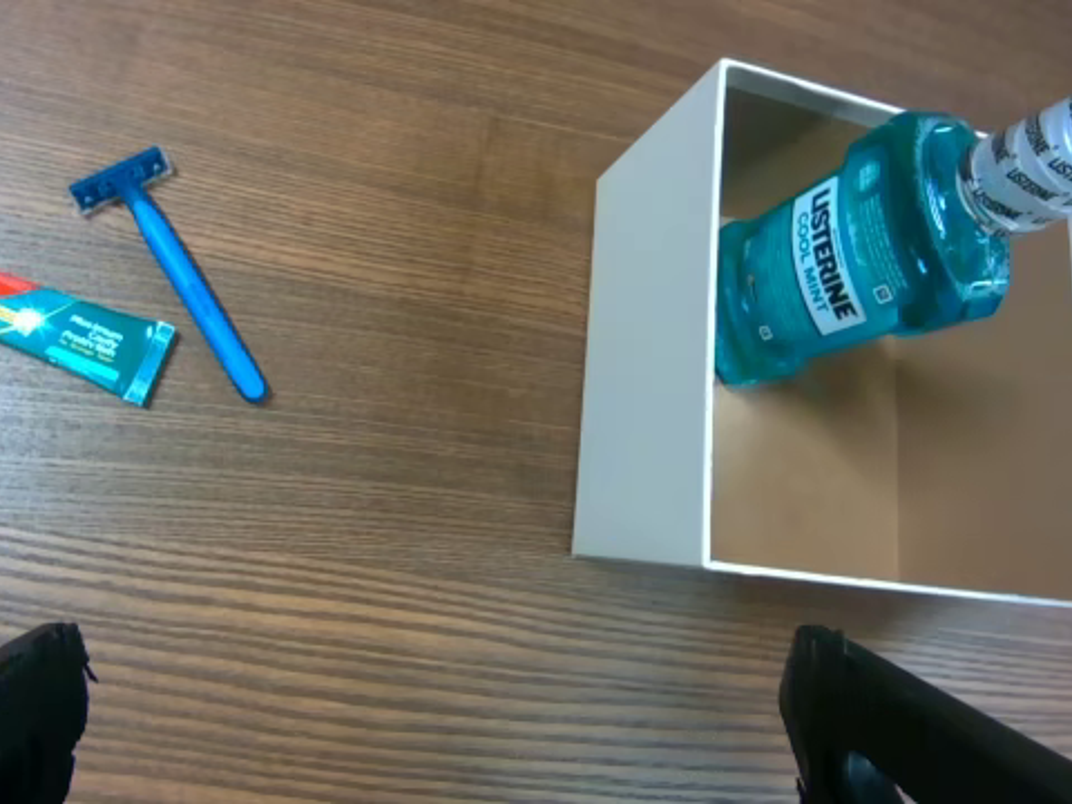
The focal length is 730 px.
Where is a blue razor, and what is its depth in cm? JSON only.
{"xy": [117, 186], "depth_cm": 29.4}
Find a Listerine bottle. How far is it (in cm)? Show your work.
Position in the image: (872, 260)
Edge pixels: (891, 119), (952, 322)
Apparent span = √((952 − 891)² + (322 − 119)²) = 212 px
Real span ≈ 7.2 cm
Distance = focal length × real span ÷ apparent span = 730 × 7.2 ÷ 212 = 24.8 cm
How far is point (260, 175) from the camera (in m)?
0.320
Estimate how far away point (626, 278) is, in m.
0.309
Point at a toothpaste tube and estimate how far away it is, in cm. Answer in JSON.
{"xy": [88, 338], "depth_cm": 28.0}
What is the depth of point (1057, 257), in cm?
31.2
